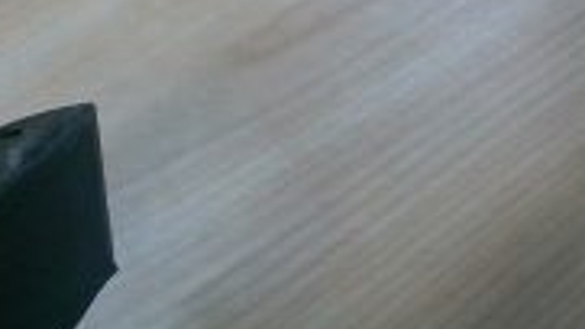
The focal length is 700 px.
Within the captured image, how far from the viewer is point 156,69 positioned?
0.470ft

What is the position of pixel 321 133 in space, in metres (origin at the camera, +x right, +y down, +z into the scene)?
(0.006, -0.006, 0.136)

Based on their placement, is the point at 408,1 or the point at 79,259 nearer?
the point at 79,259

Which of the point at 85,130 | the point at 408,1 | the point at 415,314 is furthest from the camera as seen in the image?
the point at 408,1

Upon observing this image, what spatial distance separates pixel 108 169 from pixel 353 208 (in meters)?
0.05

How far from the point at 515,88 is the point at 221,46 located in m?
0.06

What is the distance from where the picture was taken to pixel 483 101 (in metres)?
0.14

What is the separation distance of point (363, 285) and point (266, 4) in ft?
0.20

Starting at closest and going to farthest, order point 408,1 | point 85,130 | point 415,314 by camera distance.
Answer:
point 85,130 → point 415,314 → point 408,1

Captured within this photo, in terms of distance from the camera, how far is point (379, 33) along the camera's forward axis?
143 millimetres

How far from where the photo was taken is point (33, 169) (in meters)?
0.08

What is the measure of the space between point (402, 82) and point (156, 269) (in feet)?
0.19

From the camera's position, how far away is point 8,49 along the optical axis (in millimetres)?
147

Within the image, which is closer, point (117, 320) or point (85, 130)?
point (85, 130)

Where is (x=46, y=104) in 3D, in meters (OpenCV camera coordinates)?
(-0.047, -0.012, 0.142)

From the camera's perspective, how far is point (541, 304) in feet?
0.40

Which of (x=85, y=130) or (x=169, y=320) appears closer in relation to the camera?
(x=85, y=130)

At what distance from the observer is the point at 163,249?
0.13 m

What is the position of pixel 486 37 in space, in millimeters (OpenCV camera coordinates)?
(40, -26, 141)

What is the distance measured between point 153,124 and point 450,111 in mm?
58

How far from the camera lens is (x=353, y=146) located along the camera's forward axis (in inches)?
5.30

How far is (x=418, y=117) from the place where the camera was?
136 millimetres
